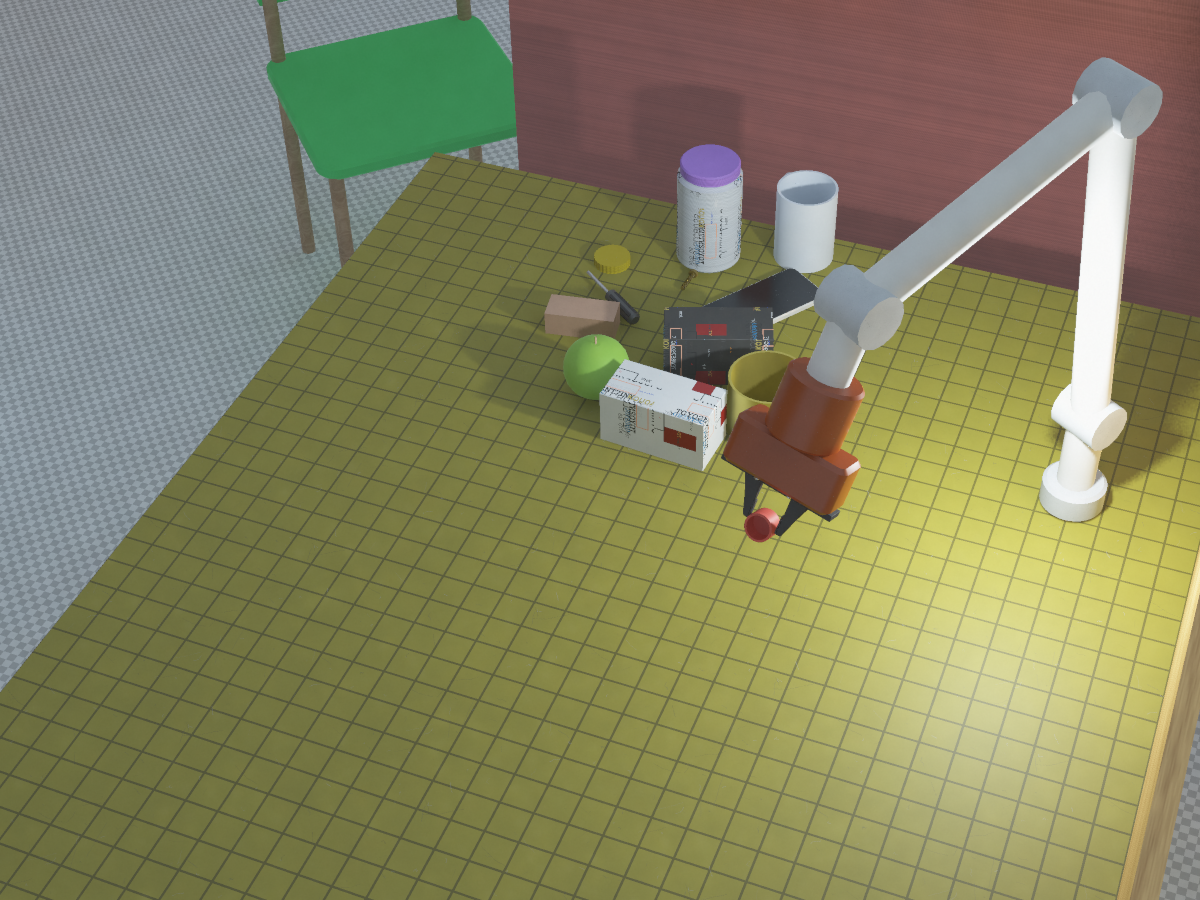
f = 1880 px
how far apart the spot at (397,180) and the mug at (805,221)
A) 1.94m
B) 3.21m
A) 1.94m
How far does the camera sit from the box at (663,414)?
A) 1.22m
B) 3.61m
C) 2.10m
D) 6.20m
C) 2.10m
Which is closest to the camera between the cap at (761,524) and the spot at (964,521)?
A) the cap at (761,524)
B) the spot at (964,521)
A) the cap at (761,524)
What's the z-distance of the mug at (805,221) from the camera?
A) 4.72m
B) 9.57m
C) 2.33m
C) 2.33m
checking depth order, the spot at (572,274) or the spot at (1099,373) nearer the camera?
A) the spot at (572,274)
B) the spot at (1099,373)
B) the spot at (1099,373)
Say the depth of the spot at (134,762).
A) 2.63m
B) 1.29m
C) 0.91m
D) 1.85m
D) 1.85m
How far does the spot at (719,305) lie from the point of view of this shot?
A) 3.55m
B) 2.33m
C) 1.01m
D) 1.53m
B) 2.33m
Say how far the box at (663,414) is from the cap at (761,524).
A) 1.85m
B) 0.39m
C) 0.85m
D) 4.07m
B) 0.39m
